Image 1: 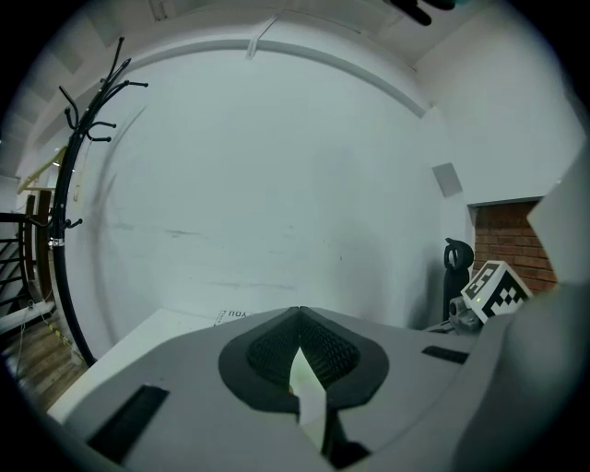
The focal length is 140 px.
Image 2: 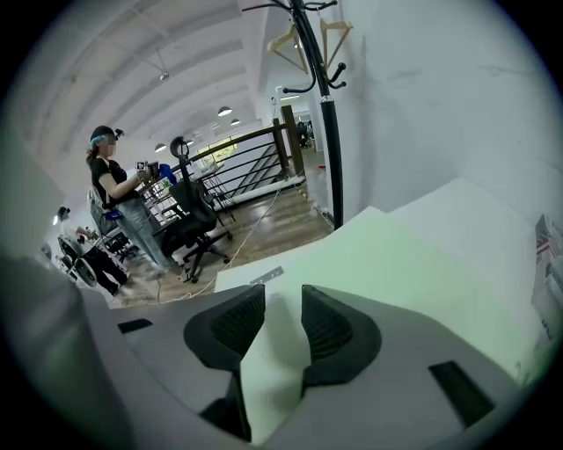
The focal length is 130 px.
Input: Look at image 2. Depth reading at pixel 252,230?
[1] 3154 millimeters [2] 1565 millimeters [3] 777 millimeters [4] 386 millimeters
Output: 2
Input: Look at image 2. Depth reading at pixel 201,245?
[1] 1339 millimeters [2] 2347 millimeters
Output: 1
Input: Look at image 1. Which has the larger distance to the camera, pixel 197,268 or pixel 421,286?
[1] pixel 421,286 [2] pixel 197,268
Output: 1
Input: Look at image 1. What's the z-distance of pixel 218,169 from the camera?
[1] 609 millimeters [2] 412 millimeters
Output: 2
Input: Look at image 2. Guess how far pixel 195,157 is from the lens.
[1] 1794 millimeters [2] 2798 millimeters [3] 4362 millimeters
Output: 1
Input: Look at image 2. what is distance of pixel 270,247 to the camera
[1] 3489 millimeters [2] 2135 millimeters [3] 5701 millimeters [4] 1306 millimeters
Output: 4
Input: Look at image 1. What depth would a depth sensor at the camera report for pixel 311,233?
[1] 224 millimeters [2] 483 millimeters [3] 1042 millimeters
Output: 2
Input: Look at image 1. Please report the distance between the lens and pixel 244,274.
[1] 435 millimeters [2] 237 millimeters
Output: 1
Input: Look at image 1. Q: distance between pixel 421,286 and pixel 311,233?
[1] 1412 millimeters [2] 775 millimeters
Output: 2
